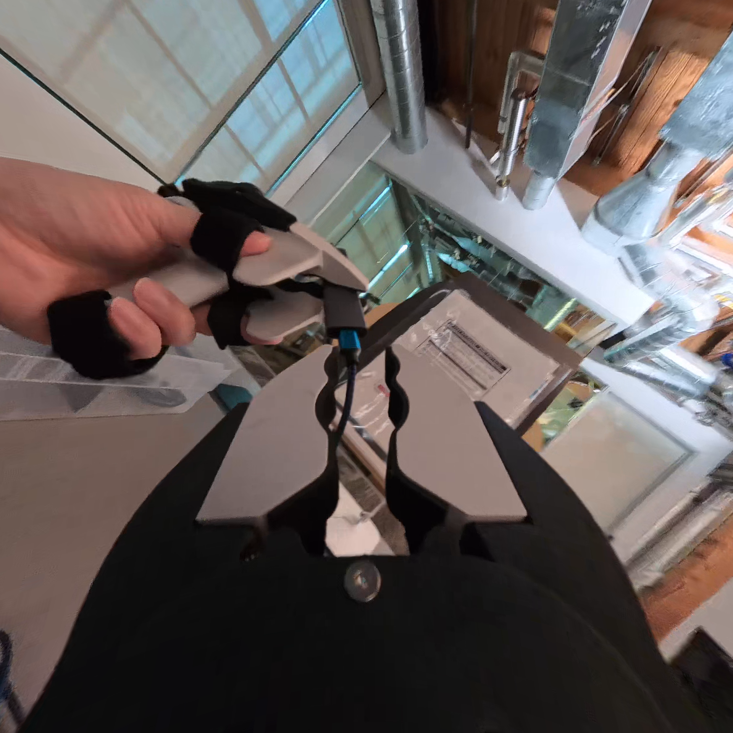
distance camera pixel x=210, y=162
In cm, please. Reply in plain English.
Looking through the camera, pixel x=210, y=162 is about 264 cm away.
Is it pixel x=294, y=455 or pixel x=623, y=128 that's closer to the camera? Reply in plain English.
In this photo, of pixel x=294, y=455 and pixel x=623, y=128, the one closer to the camera is pixel x=294, y=455.
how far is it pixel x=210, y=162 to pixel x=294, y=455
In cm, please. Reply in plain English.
Measured point to point, pixel x=210, y=162 and pixel x=294, y=455 are 339 cm apart.
